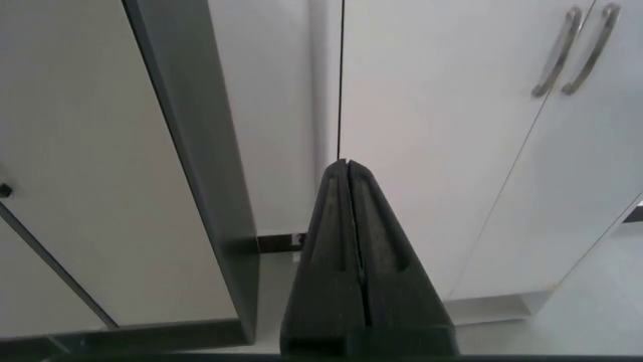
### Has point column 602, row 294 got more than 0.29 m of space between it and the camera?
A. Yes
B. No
A

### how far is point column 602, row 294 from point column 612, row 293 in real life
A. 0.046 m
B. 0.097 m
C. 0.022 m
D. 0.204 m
C

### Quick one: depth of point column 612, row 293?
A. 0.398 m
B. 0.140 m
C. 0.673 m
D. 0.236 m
C

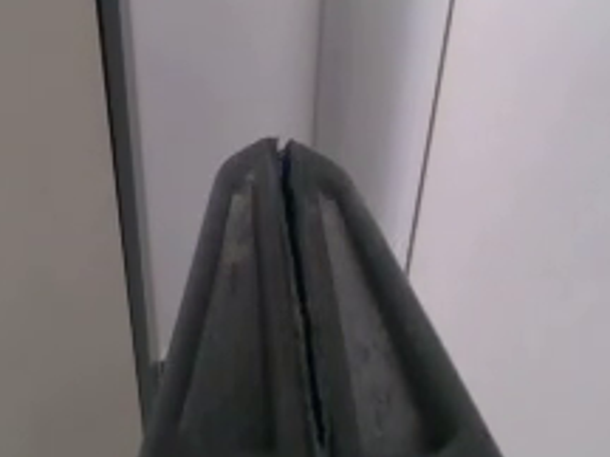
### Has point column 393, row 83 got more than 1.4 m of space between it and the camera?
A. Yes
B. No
B

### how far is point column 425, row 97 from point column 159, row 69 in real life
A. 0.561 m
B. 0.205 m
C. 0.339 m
C

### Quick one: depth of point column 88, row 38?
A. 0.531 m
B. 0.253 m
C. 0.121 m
A

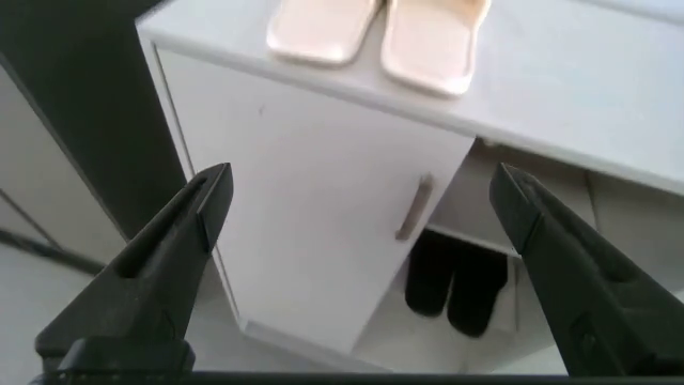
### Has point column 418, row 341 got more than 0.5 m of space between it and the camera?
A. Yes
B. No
A

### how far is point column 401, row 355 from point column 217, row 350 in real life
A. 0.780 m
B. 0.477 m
B

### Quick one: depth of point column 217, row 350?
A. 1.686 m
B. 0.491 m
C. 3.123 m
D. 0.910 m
D

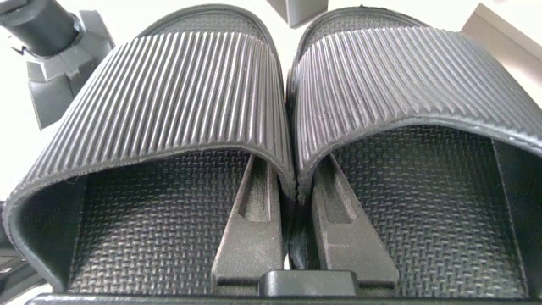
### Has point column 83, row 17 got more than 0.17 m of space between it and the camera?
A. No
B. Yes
B

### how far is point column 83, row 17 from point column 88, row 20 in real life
0.007 m.

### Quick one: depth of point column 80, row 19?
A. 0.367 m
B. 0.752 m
A

